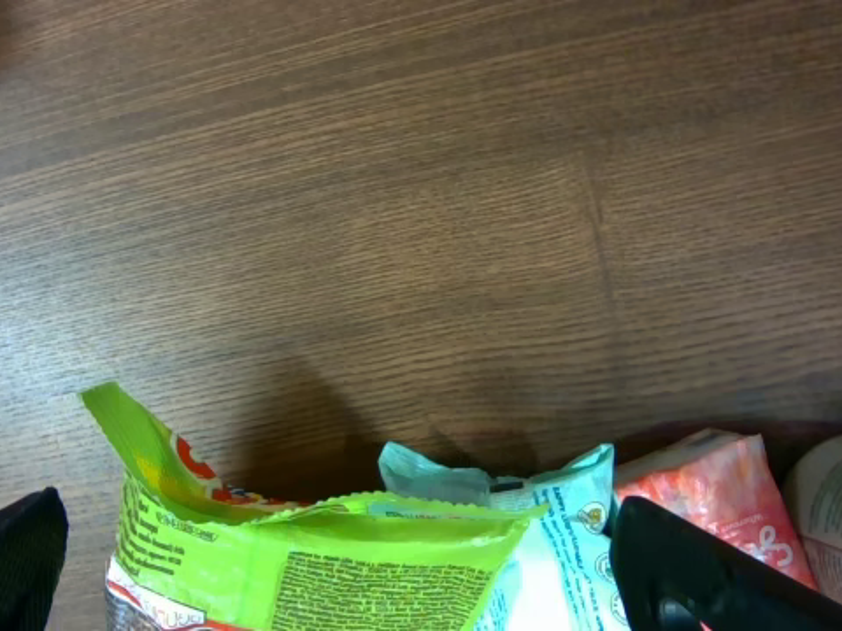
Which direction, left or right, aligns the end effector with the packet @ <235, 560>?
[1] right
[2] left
[2] left
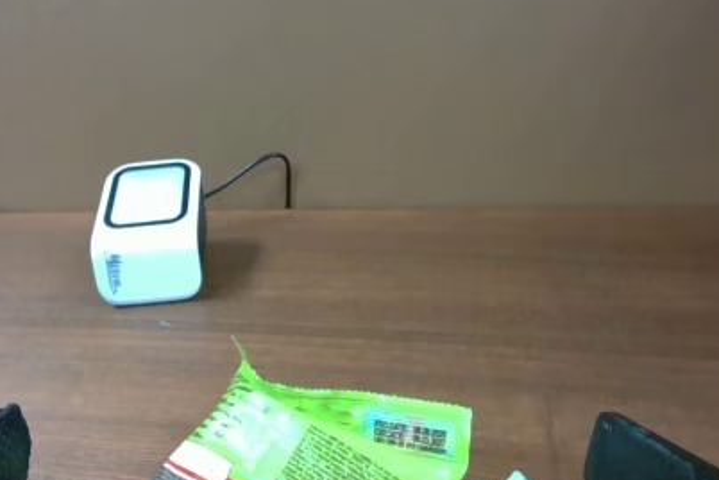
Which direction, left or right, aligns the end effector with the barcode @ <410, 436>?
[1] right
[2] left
[1] right
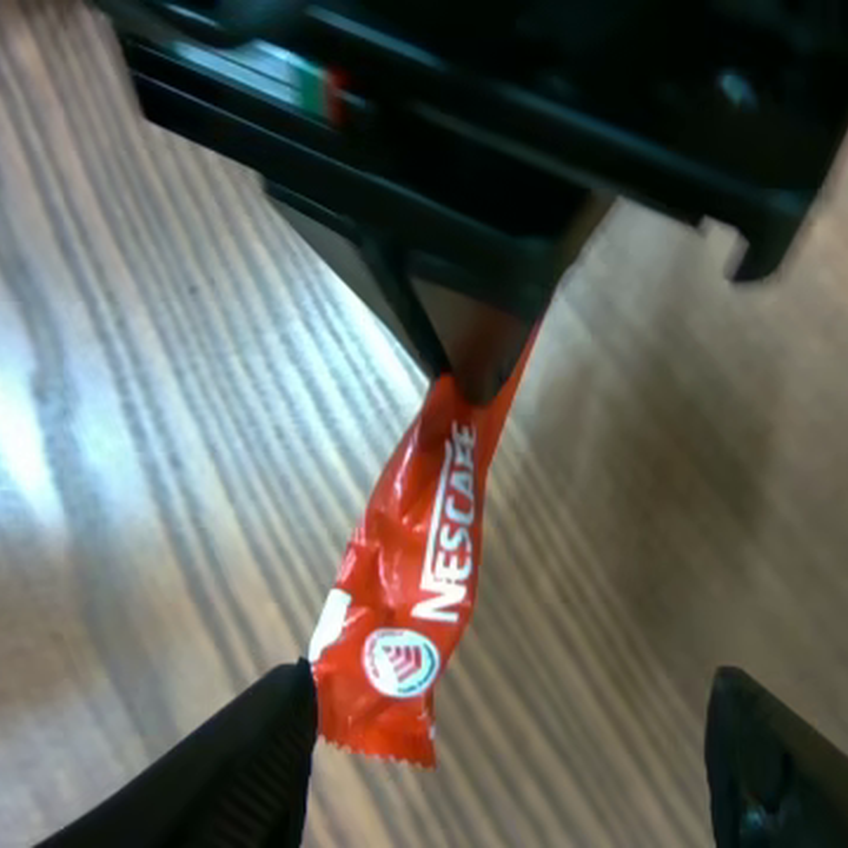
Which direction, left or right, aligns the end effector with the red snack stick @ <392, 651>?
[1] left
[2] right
[1] left
